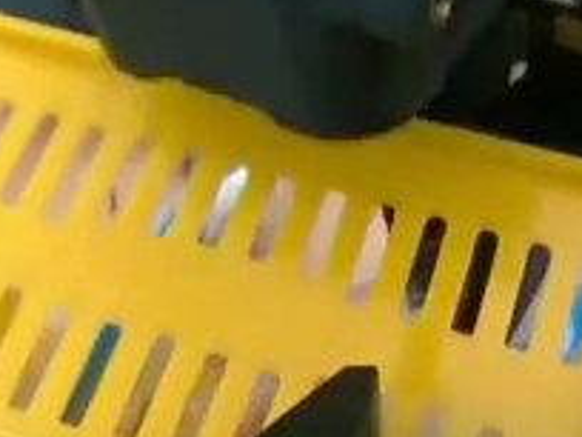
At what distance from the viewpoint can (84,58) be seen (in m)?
0.14

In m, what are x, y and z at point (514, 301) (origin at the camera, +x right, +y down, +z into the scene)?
(0.030, 0.011, 0.120)

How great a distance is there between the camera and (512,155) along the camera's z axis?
122 millimetres

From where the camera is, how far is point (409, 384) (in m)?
0.12

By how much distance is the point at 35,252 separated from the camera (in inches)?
5.24

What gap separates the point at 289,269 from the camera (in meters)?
0.13

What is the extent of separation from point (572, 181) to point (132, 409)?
0.215 feet

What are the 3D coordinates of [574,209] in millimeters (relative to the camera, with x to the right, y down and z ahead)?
(38, -1, 120)

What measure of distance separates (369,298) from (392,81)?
0.03 metres

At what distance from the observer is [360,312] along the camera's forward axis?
0.403 feet

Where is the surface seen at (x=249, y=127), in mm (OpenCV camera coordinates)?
(-5, -13, 131)

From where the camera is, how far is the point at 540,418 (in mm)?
115

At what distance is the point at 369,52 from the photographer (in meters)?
0.11

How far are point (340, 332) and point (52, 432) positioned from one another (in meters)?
0.04

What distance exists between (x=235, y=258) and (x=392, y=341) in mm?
24

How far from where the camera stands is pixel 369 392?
0.10 m
